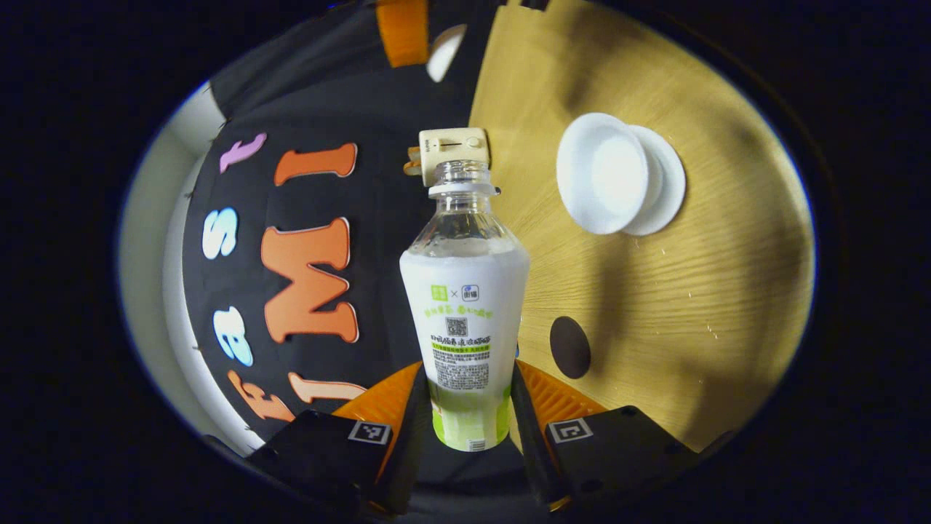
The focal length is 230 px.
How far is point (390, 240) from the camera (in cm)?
61.0
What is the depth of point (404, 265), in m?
0.09
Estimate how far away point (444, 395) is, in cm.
10.4
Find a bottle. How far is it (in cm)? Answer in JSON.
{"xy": [467, 259], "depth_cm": 8.2}
